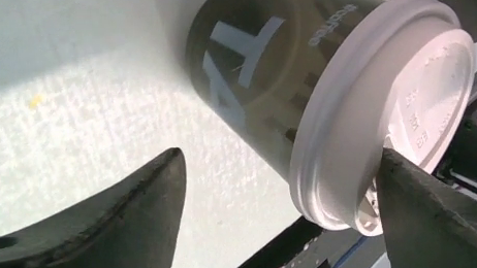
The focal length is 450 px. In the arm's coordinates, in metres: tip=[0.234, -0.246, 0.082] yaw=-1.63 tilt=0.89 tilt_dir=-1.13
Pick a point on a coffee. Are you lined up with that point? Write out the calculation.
Coffee: pixel (257, 56)
Where the gripper would land, going straight down: (279, 156)
Gap right in the image: about 0.012 m (as if seen from straight overhead; perspective puts the point's pixel left of the landing spot)
Gap up in the image: about 0.026 m
Image right, in the arm's axes = (cos(yaw), sin(yaw)) = (cos(-1.63), sin(-1.63)) = (-0.059, -0.998)
Image up, in the arm's axes = (-sin(yaw), cos(yaw)) = (0.998, -0.059)
Move = gap right * image right + gap up * image up = 0.012 * (-0.059, -0.998) + 0.026 * (0.998, -0.059) = (0.025, -0.014) m
Target = tip + move = (0.234, -0.246) + (0.025, -0.014) = (0.259, -0.260) m
Distance to move = sqrt(0.025^2 + (-0.014)^2) = 0.029 m
Lined up (within 0.02 m)? 0.029 >= 0.02, so no
